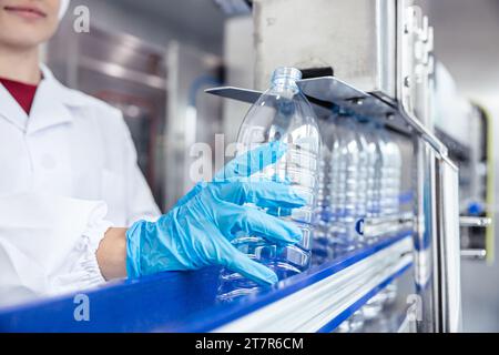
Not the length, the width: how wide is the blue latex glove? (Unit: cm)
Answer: 11.7 centimeters
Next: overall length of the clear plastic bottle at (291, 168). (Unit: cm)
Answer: 24.7 centimeters
